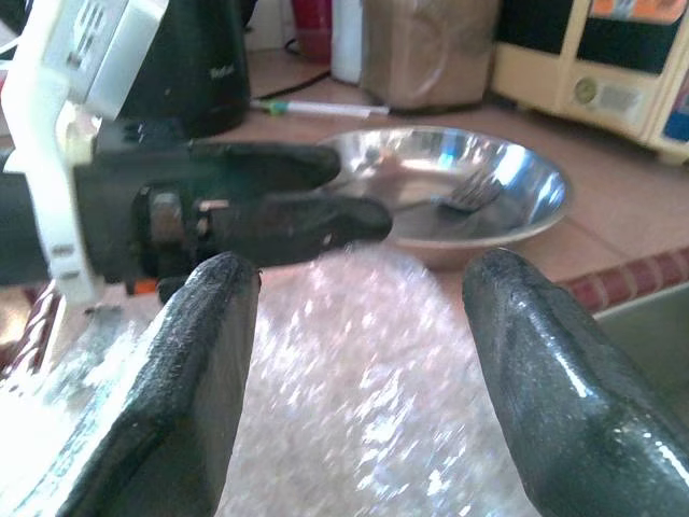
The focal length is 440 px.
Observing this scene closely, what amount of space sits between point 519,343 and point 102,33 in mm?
137

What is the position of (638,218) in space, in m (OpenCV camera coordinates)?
(0.192, -0.023, 0.273)

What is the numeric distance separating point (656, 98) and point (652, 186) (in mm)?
62

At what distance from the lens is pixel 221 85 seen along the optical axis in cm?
39.5

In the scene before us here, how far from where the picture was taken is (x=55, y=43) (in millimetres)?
121

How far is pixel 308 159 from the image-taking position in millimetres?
192

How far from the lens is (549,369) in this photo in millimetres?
64

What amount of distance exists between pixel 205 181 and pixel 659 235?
0.861ft

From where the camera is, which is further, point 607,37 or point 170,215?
point 607,37

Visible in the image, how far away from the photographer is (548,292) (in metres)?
0.074

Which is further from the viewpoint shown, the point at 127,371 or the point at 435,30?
the point at 435,30

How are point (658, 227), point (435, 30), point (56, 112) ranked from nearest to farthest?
point (56, 112)
point (658, 227)
point (435, 30)

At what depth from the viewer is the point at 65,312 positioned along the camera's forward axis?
0.204m

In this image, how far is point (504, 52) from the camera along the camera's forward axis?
1.387 feet

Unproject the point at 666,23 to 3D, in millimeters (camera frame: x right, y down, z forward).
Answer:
(217, -153, 284)

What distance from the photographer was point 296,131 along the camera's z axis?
1.398 feet

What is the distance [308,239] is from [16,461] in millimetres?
113

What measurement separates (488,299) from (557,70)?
364 mm

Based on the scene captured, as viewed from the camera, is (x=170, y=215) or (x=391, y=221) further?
(x=391, y=221)

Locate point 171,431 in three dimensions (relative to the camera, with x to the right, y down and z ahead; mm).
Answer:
(-22, 23, 56)

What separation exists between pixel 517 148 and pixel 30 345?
0.950 feet

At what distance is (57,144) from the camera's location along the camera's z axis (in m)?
0.131

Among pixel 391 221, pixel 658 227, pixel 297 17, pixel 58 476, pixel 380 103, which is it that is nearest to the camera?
pixel 58 476
